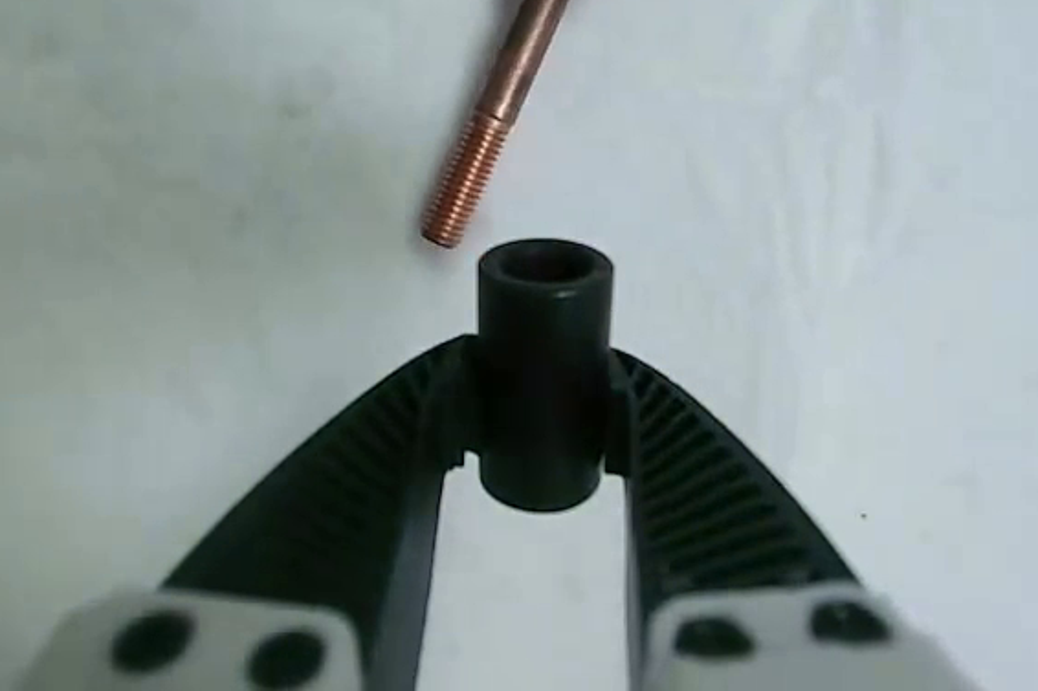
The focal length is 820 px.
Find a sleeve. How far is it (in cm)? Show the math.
Location: (543, 334)
Endpoints: (539, 512), (548, 239)
Span in the image = √((548 − 539)² + (512 − 239)²) = 273 px
Physical span ≈ 4.2 cm
Depth = focal length × physical span / span in the image = 820 × 4.2 / 273 = 12.6 cm
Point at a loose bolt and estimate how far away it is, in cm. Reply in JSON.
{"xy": [518, 88], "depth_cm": 17.7}
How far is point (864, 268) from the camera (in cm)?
18.8
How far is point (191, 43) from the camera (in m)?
0.179
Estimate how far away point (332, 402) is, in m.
0.182
